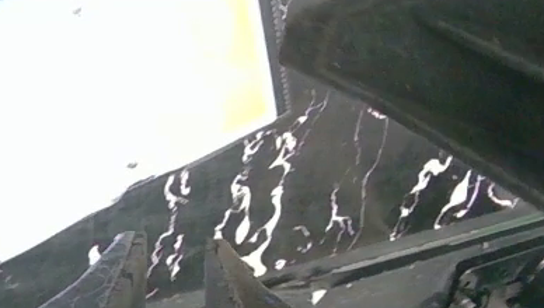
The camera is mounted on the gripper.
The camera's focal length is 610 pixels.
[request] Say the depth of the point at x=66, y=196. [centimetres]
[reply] 24.2 cm
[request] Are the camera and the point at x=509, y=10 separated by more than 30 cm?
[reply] no
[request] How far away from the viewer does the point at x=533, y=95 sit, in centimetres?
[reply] 13.0 cm
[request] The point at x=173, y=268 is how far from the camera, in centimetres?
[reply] 30.3 cm
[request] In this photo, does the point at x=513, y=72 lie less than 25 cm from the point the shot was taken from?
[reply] yes
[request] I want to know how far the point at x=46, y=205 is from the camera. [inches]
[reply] 9.4 in
